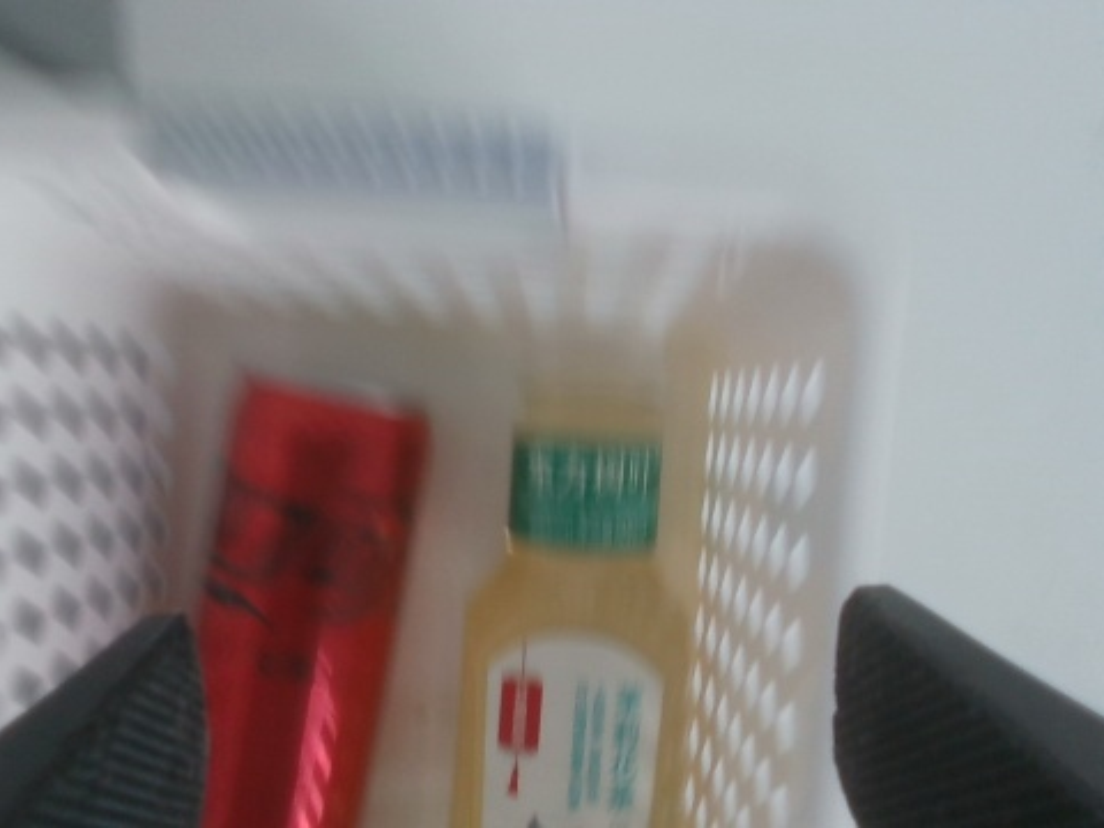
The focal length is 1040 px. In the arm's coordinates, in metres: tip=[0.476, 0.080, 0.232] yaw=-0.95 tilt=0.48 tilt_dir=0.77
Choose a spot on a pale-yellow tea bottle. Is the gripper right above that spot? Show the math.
Pale-yellow tea bottle: at (578, 656)
Where the gripper would land: (574, 568)
Gap right in the image ≈ 0.002 m
Gap up in the image ≈ -0.016 m
Image right, in the arm's axes = (cos(yaw), sin(yaw)) = (cos(-0.95), sin(-0.95)) = (0.582, -0.813)
Image up, in the arm's axes = (-sin(yaw), cos(yaw)) = (0.813, 0.582)
Move = gap right × image right + gap up × image up = 0.002 × (0.582, -0.813) + (-0.016) × (0.813, 0.582) = (-0.012, -0.011) m
Target = tip + move = (0.476, 0.080) + (-0.012, -0.011) = (0.464, 0.069) m
Length of the move = √((-0.012)² + (-0.011)²) = 0.016 m
Lined up (within 0.02 m)? 0.016 < 0.02, so yes
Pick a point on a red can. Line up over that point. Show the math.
Red can: at (300, 601)
Where the gripper would land: (574, 568)
Gap right in the image ≈ -0.067 m
Gap up in the image ≈ -0.001 m
Image right, in the arm's axes = (cos(yaw), sin(yaw)) = (cos(-0.95), sin(-0.95)) = (0.582, -0.813)
Image up, in the arm's axes = (-sin(yaw), cos(yaw)) = (0.813, 0.582)
Move = gap right × image right + gap up × image up = -0.067 × (0.582, -0.813) + (-0.001) × (0.813, 0.582) = (-0.040, 0.054) m
Target = tip + move = (0.476, 0.080) + (-0.040, 0.054) = (0.436, 0.134) m
Length of the move = √((-0.040)² + 0.054²) = 0.067 m
Lined up before the move (within 0.02 m)? 0.067 ≥ 0.02, so no
